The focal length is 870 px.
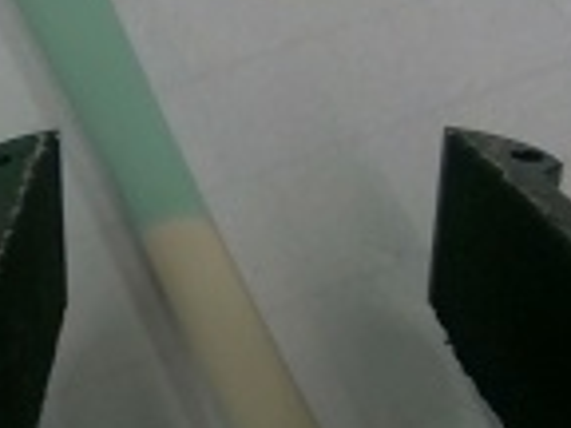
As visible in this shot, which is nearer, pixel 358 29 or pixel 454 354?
pixel 454 354

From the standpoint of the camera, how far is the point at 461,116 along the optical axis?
128mm

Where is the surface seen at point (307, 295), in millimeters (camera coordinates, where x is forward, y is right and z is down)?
(114, 2, 10)

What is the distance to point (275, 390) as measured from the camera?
107 mm

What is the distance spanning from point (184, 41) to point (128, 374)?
0.05m

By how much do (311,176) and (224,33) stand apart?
0.03 metres

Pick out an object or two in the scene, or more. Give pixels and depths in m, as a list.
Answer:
- spoon (156,168): 0.122 m

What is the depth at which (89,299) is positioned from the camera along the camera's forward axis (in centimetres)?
11.3

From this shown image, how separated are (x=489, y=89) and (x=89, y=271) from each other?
0.209 feet

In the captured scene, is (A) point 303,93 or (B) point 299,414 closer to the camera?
(B) point 299,414

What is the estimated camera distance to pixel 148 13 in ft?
0.45

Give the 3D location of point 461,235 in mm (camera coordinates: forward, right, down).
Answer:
(93, 18, 2)

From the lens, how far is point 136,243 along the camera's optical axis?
117mm

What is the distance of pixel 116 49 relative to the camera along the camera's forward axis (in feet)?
0.43

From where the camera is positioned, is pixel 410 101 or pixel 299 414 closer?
pixel 299 414

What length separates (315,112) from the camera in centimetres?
12.8

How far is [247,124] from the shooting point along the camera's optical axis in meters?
0.13

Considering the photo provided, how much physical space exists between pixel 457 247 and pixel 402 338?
0.02m
